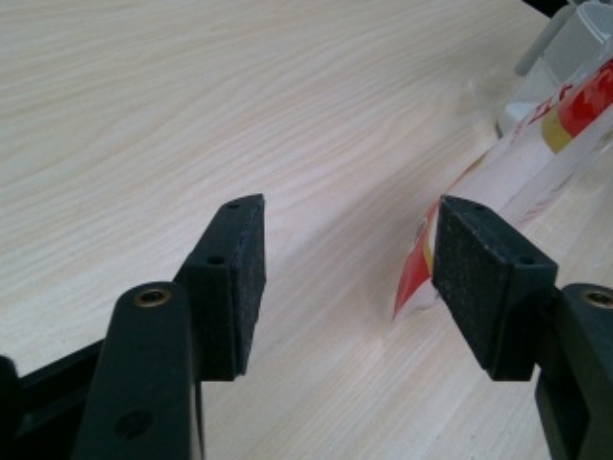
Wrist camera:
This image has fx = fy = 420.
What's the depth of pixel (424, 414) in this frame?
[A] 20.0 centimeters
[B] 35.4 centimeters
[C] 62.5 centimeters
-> [A] 20.0 centimeters
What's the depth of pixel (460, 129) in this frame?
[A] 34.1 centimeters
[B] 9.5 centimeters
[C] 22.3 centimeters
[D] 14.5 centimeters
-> [A] 34.1 centimeters
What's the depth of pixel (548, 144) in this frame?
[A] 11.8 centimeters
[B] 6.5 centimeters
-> [A] 11.8 centimeters
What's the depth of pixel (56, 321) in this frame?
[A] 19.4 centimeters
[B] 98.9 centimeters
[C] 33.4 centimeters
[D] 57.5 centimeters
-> [A] 19.4 centimeters
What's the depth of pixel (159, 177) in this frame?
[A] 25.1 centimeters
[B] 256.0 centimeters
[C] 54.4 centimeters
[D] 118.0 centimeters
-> [A] 25.1 centimeters
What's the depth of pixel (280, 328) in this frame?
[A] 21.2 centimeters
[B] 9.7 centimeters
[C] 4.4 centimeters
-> [A] 21.2 centimeters
